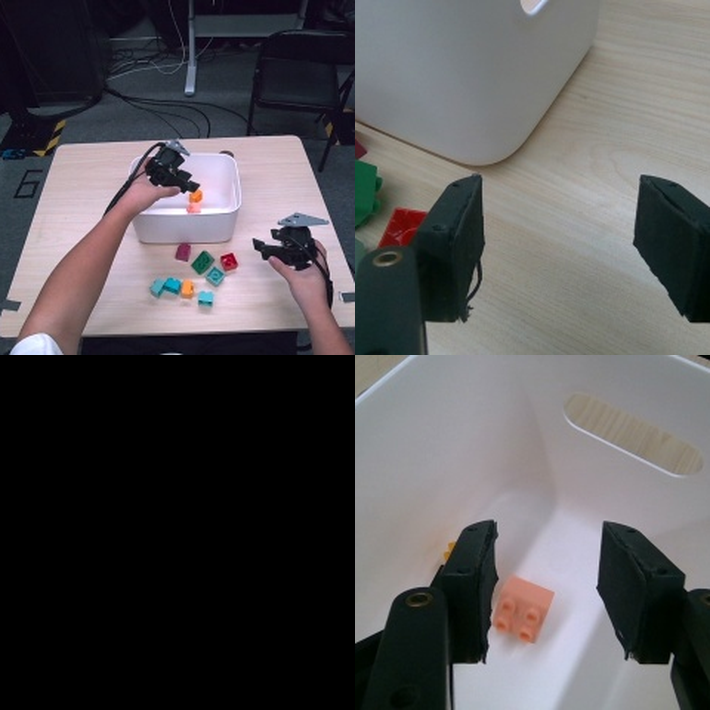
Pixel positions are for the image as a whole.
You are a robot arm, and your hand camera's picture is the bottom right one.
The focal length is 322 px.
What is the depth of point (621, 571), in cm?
8.7
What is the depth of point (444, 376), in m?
0.150
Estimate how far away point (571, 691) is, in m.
0.212
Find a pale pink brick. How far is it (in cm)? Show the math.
Pixel: (525, 608)
Endpoints: (510, 633), (532, 583)
Span in pixels = √((532 - 510)² + (633 - 583)²) = 55 px
Real span ≈ 3.7 cm
Distance = focal length · real span / span in pixels = 322 · 3.7 / 55 = 21.7 cm
